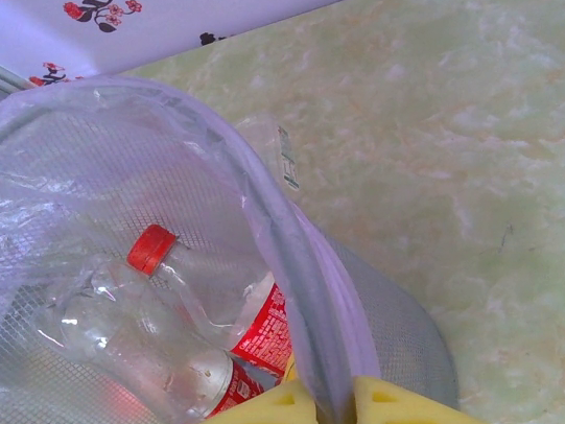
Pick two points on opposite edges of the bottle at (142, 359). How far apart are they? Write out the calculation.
Physical span ≈ 5.7 cm
Opposite edges: (124, 386), (175, 310)
Apparent span = √((175 − 124)² + (386 − 310)²) = 92 px
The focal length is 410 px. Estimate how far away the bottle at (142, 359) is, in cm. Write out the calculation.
Depth = focal length × physical span ÷ apparent span = 410 × 5.7 ÷ 92 = 25.4 cm
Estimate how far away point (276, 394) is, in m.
0.081
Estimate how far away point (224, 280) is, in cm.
26.8
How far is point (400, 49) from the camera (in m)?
0.430
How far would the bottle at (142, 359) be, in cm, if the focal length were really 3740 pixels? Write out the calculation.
Depth = focal length × physical span ÷ apparent span = 3740 × 5.7 ÷ 92 = 231.7 cm
